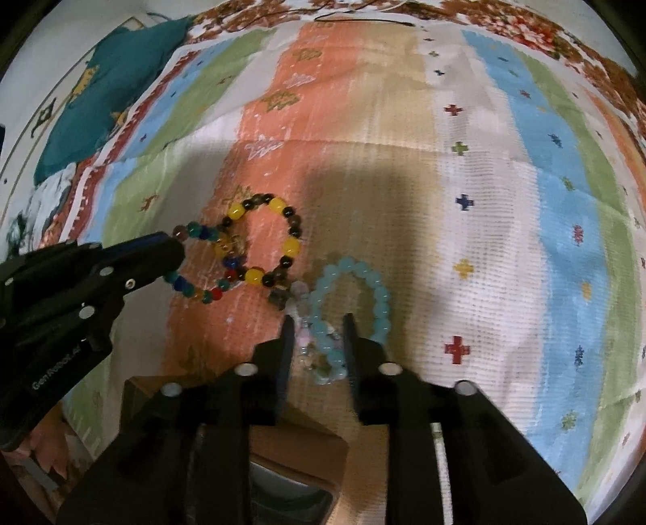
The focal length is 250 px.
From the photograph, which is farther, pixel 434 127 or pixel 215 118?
pixel 215 118

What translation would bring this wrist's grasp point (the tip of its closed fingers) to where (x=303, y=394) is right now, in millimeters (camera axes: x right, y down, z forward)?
(-14, 53, 26)

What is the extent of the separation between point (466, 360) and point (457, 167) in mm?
157

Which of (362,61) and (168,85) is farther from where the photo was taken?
(168,85)

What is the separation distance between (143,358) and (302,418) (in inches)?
6.24

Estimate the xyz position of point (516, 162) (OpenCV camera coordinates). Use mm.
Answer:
(185, -97, 167)

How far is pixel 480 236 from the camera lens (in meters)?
0.162

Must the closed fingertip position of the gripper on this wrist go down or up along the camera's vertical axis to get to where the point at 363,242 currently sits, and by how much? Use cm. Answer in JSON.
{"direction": "up", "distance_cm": 5.2}

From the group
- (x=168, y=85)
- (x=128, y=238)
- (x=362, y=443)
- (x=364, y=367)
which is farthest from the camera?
(x=168, y=85)

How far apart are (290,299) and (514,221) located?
0.628 feet

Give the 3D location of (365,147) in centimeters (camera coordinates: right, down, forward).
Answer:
(3.9, -10.6, 20.5)

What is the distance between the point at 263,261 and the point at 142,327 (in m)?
0.141

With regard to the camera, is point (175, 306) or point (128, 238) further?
point (128, 238)

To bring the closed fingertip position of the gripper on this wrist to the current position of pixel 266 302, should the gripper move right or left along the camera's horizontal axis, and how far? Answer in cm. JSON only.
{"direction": "left", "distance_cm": 4.2}

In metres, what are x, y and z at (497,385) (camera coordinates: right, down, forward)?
(0.124, 0.085, 0.127)

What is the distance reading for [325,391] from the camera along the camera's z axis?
15.3 centimetres

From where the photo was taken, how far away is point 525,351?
130 mm

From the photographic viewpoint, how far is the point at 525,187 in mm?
160

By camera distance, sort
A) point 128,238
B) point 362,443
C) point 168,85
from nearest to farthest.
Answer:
point 362,443 → point 128,238 → point 168,85

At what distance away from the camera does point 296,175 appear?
20.7 cm

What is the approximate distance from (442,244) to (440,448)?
0.455 feet

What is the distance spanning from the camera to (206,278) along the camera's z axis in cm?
19.3

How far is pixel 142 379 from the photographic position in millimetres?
115

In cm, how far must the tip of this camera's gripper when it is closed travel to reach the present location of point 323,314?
3.9

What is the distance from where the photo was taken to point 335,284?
6.82 inches

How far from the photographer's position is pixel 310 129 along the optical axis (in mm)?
223

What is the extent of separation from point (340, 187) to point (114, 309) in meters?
0.178
